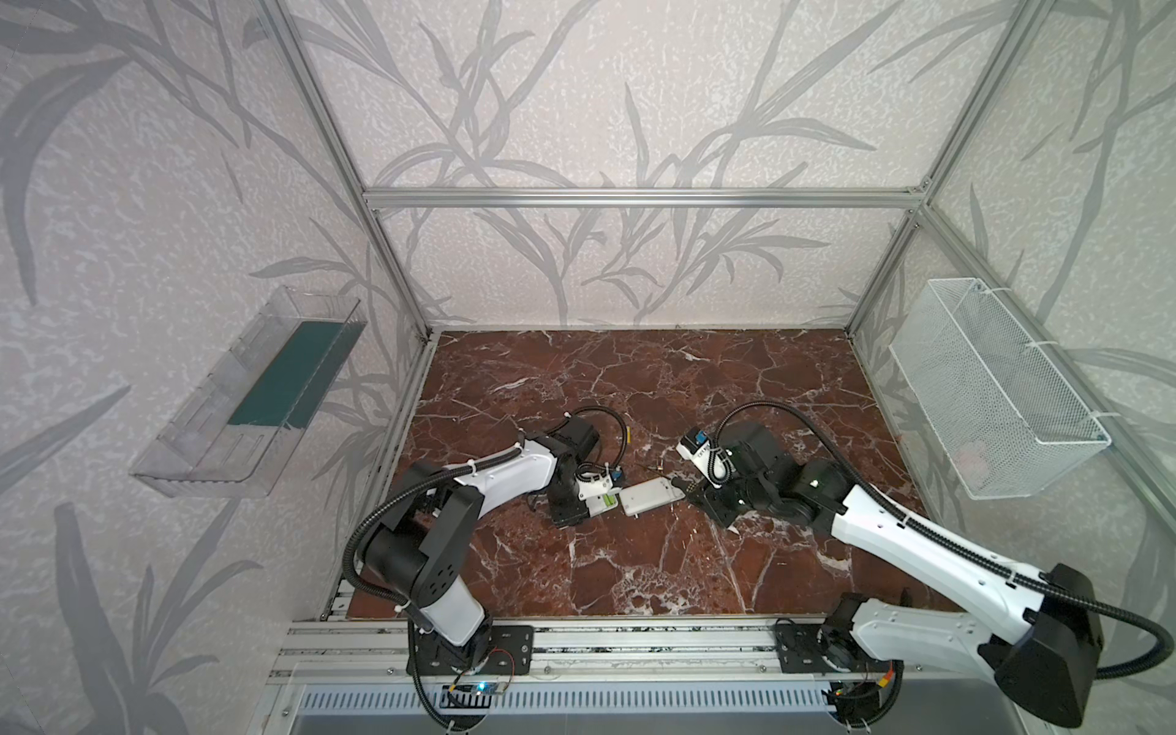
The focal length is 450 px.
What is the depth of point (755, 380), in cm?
114.3
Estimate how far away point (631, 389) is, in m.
1.120
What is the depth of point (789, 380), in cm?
114.6
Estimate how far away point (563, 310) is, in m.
1.253
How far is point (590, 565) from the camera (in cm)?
85.3
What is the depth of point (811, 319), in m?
1.285
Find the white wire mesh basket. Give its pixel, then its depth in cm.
(1003, 416), 65.1 cm
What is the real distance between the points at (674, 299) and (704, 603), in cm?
74.0
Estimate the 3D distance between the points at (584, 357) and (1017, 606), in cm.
93.5
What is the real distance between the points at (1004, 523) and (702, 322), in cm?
77.7
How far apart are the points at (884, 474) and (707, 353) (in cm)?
48.9
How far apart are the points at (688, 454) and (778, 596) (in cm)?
34.8
